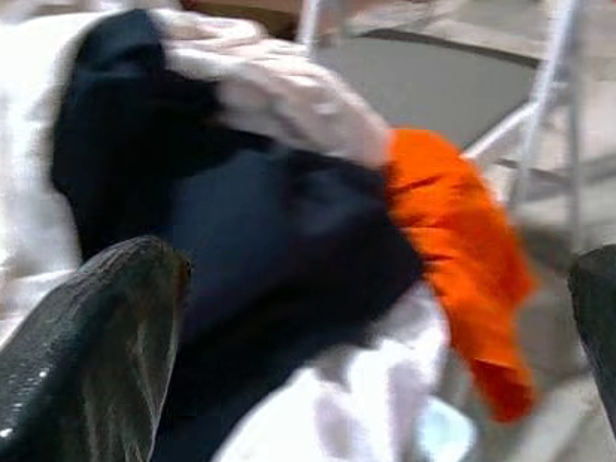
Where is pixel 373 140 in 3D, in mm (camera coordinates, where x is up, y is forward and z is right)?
(51, 341, 38)

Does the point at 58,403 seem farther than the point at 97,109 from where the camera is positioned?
No

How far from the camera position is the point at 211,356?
0.810 ft

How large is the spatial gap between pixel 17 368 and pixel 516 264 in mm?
354

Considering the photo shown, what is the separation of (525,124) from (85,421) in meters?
0.751

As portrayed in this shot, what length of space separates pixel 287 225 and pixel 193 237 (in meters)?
0.039

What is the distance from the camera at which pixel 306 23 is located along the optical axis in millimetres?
980

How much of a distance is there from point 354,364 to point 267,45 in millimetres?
177

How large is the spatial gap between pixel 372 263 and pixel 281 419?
3.21 inches

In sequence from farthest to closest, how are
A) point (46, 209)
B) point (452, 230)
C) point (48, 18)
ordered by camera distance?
point (452, 230) > point (48, 18) > point (46, 209)

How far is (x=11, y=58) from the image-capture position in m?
0.272

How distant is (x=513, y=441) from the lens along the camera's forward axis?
84.7 cm

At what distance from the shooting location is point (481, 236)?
34.8 cm

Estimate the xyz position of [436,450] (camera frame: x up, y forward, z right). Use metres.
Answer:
(-0.207, 0.554, 0.121)

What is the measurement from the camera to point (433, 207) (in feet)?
1.124

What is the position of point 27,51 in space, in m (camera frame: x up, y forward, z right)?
(0.077, 0.272, -0.120)

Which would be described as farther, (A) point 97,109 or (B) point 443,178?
(B) point 443,178

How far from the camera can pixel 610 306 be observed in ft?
0.272

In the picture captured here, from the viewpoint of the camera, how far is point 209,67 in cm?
29.4

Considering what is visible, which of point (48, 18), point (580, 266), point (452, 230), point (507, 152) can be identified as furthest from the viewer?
point (507, 152)

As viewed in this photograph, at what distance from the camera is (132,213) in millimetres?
267

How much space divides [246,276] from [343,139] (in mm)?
112

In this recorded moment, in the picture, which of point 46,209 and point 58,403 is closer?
point 58,403
